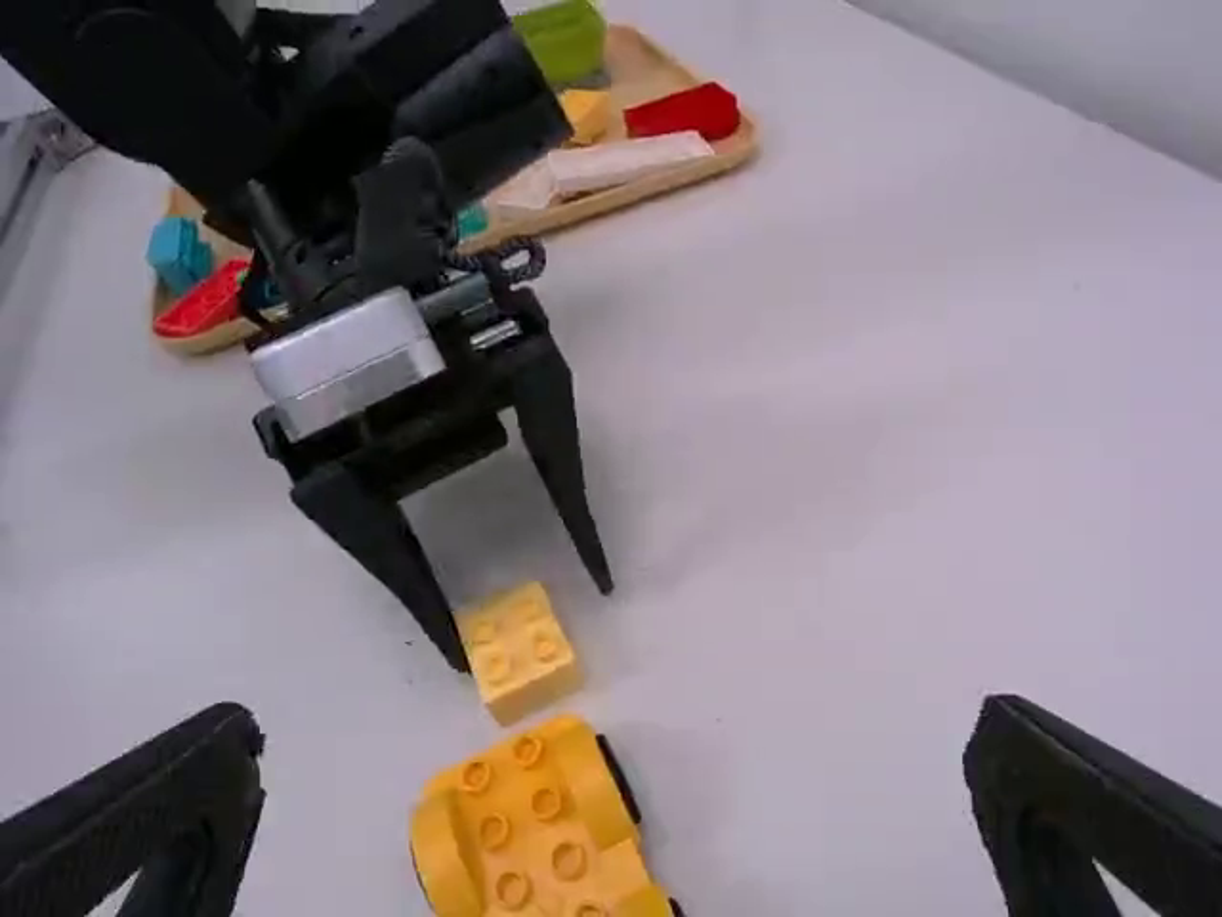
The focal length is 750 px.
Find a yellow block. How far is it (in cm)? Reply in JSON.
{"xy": [520, 650], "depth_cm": 24.5}
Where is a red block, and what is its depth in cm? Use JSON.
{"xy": [707, 109], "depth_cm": 46.7}
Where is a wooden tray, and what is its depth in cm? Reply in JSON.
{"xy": [642, 71], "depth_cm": 56.9}
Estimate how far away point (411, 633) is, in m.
0.277
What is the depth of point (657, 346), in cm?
36.0
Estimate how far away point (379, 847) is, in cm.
22.8
